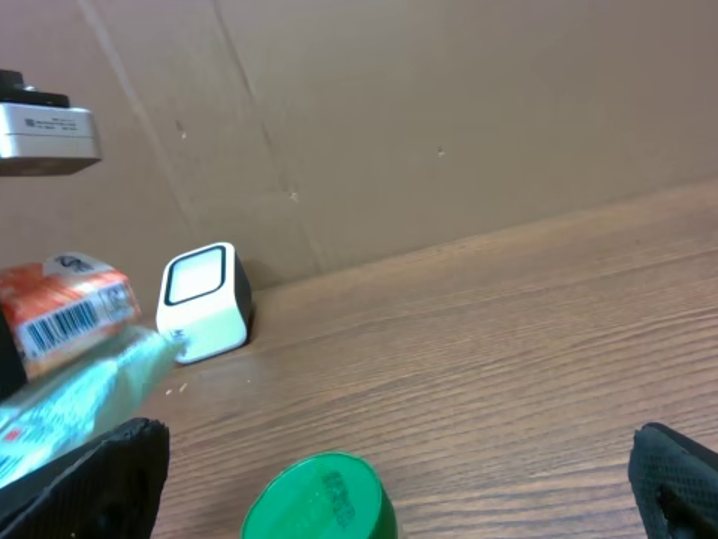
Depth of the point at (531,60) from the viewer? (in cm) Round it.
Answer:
52
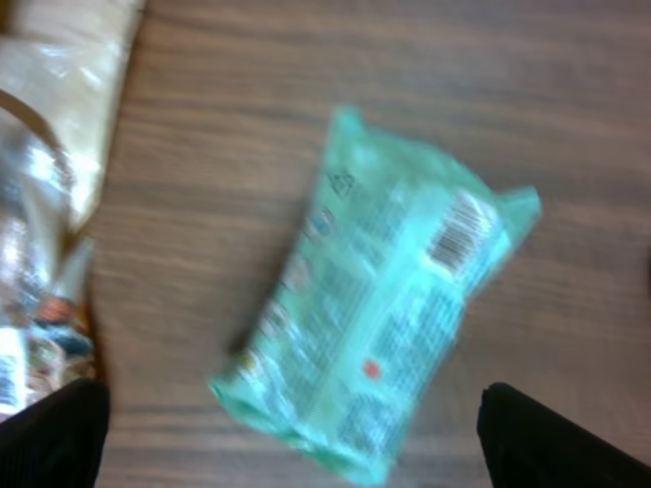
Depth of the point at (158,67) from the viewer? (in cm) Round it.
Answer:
18
